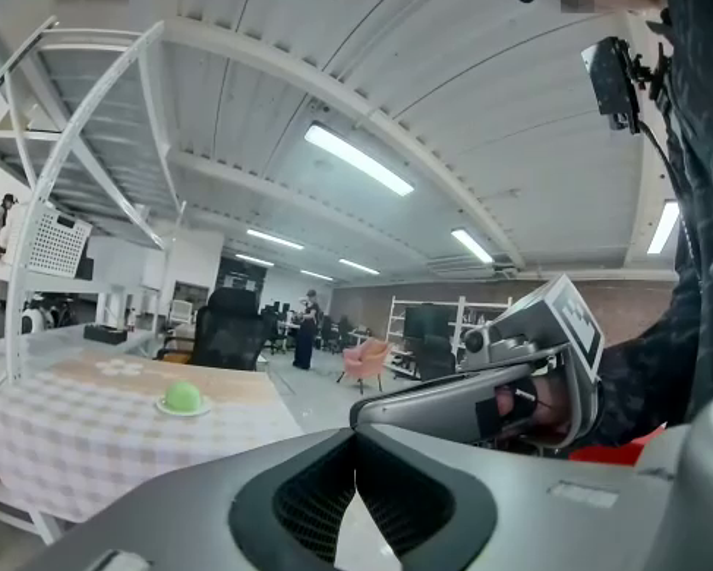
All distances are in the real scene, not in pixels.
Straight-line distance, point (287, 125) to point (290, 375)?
About 11.2 ft apart.

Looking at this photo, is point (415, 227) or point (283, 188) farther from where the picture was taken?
Point (415, 227), I'd say.

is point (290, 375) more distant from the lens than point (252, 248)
no

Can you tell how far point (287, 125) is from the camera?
About 6.5 ft.

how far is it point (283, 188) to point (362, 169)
Roughly 5.4 ft.

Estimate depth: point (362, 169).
I'd estimate 6.6 ft.

